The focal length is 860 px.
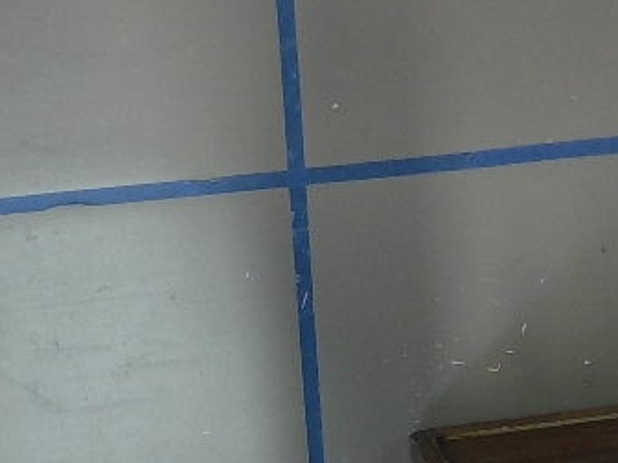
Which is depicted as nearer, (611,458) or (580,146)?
(611,458)

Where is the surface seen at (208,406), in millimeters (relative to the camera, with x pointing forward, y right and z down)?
(512, -60, 106)

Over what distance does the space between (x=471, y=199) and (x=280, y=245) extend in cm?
11.3

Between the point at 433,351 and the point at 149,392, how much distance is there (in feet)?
0.562

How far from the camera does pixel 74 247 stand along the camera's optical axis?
48.5 centimetres

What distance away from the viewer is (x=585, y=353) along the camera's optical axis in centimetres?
53.4

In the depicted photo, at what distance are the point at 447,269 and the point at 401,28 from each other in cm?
14.0

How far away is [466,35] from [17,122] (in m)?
0.252

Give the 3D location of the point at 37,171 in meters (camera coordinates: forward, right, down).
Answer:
(0.475, -0.153, -0.034)

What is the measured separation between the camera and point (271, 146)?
1.603 feet

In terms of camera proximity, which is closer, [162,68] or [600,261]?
[162,68]

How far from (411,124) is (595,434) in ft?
0.677

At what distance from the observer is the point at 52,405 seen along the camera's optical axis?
50.0 cm

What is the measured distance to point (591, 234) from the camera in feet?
1.709

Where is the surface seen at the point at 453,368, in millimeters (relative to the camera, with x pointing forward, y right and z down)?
(525, 86, 83)

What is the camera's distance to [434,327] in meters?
0.519

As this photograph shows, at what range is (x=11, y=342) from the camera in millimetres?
490

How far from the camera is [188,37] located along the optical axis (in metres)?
0.473

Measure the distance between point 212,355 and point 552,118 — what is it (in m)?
0.237

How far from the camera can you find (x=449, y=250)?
0.512m
